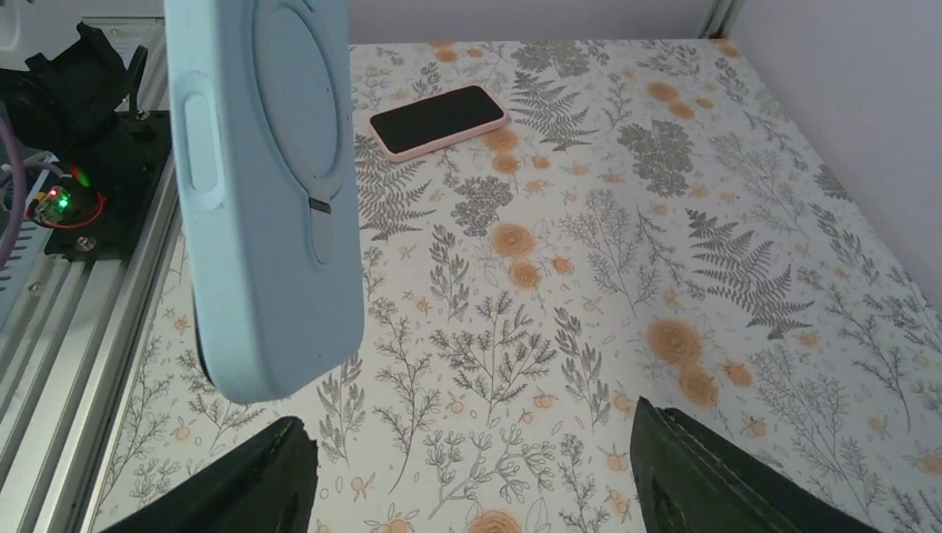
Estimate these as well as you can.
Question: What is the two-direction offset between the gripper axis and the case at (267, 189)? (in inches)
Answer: Move the gripper 1.8 in left and 1.7 in up.

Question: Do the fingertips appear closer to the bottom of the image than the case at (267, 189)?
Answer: Yes.

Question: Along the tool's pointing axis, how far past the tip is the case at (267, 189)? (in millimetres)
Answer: About 27 mm.

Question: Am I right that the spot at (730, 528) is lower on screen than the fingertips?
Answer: Yes.

